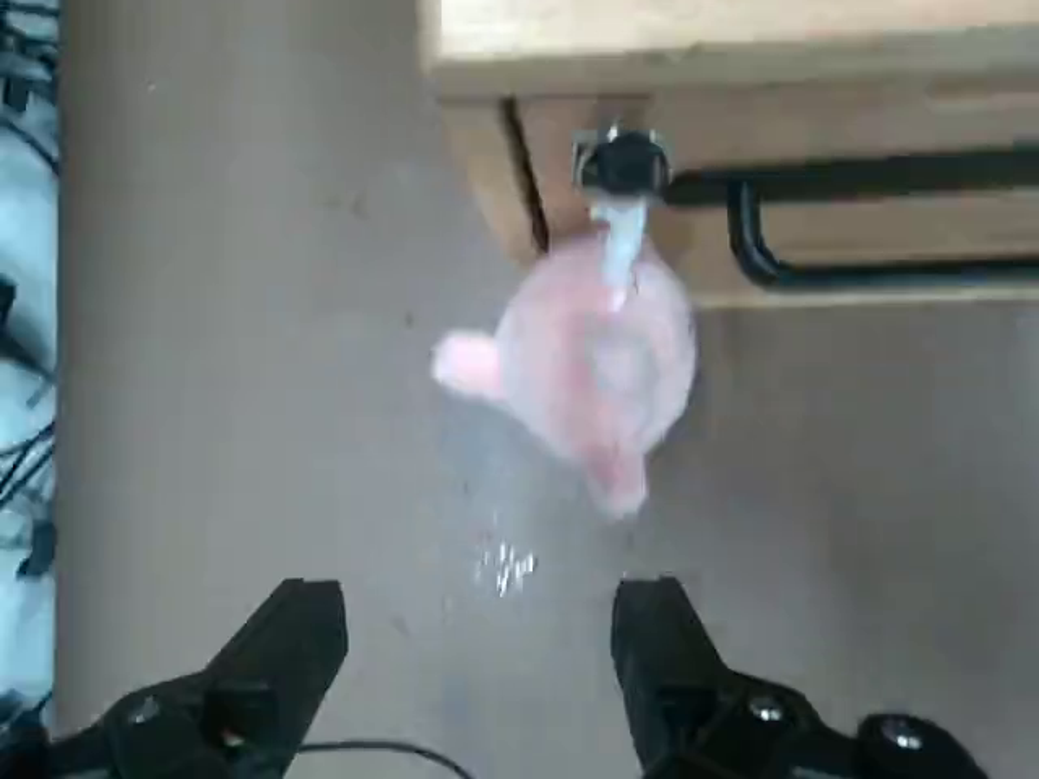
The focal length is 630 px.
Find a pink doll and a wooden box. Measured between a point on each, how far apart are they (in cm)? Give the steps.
Pink doll: pixel (591, 367), depth: about 18.6 cm
Wooden box: pixel (731, 49), depth: about 11.3 cm
Gap across the image: about 5.8 cm
Depth gap = 18.6 - 11.3 = 7.3 cm
Distance = sqrt(gap across the image^2 + depth gap^2) = sqrt(5.8^2 + 7.3^2) = 9.3 cm
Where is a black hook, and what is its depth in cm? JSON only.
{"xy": [617, 163], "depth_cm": 15.2}
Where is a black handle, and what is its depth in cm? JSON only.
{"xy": [844, 179], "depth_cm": 18.3}
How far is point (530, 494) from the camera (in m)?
0.441
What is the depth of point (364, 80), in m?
0.458
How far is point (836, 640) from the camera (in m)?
0.419
